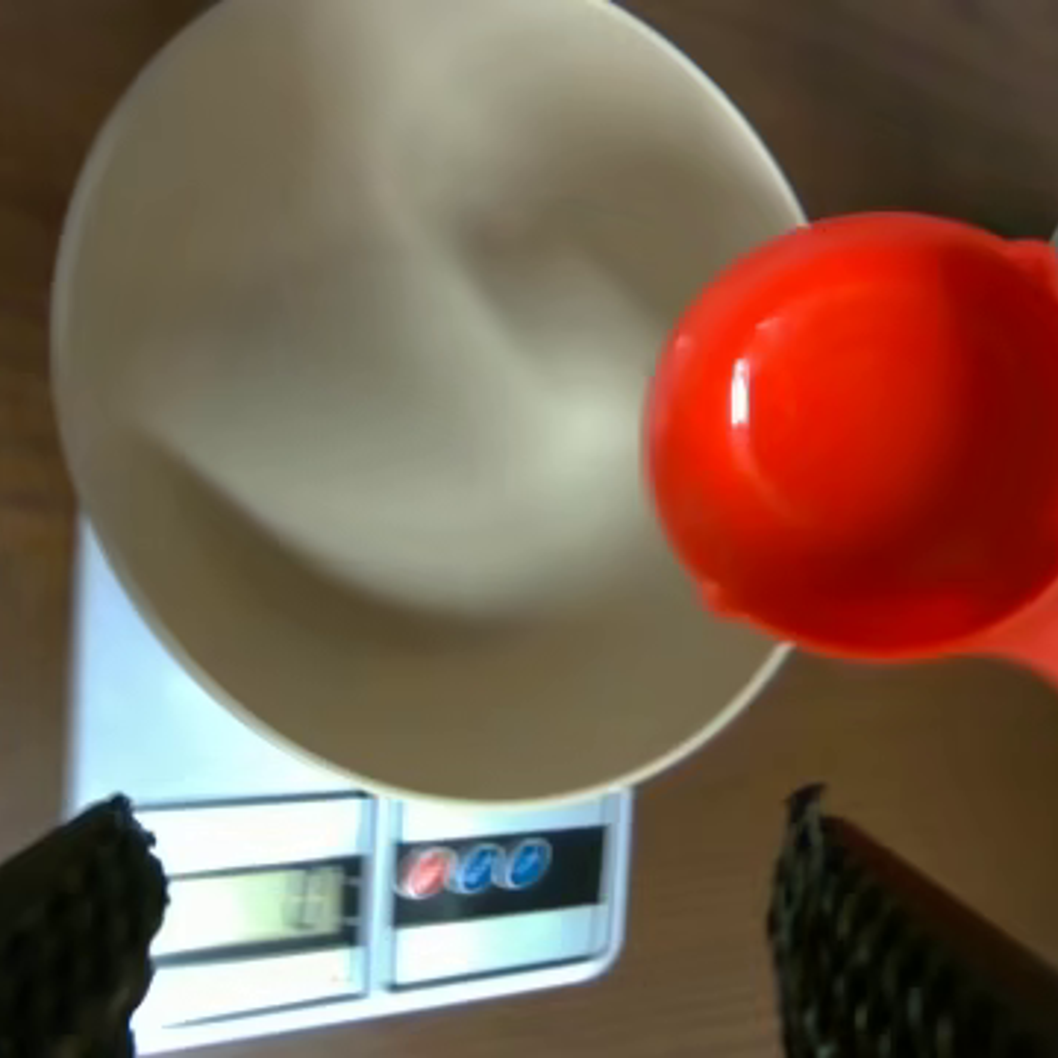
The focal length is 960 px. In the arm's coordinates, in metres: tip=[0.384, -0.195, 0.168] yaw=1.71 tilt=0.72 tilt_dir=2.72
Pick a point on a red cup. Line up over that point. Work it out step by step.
Red cup: pixel (889, 424)
Spot straight below the gripper: (206, 742)
Error right in the picture: about 0.073 m
Error up in the picture: about 0.056 m
Picture right, in the arm's axes = (cos(yaw), sin(yaw)) = (cos(1.71), sin(1.71)) = (-0.139, 0.990)
Picture up, in the arm's axes = (-sin(yaw), cos(yaw)) = (-0.990, -0.139)
Move = error right * picture right + error up * picture up = 0.073 * (-0.139, 0.990) + 0.056 * (-0.990, -0.139) = (-0.066, 0.064) m
New position = tip + move = (0.384, -0.195) + (-0.066, 0.064) = (0.318, -0.131) m
Distance to move = sqrt((-0.066)^2 + 0.064^2) = 0.092 m
Lined up already (within 0.02 m)? 0.092 >= 0.02, so no
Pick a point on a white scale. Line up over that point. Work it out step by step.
White scale: pixel (371, 906)
Spot straight below the gripper: (206, 742)
Error right in the picture: about 0.045 m
Error up in the picture: about -0.044 m
Picture right, in the arm's axes = (cos(yaw), sin(yaw)) = (cos(1.71), sin(1.71)) = (-0.139, 0.990)
Picture up, in the arm's axes = (-sin(yaw), cos(yaw)) = (-0.990, -0.139)
Move = error right * picture right + error up * picture up = 0.045 * (-0.139, 0.990) + (-0.044) * (-0.990, -0.139) = (0.037, 0.051) m
New position = tip + move = (0.384, -0.195) + (0.037, 0.051) = (0.421, -0.144) m
Distance to move = sqrt(0.037^2 + 0.051^2) = 0.063 m
Lined up already (within 0.02 m)? 0.063 >= 0.02, so no
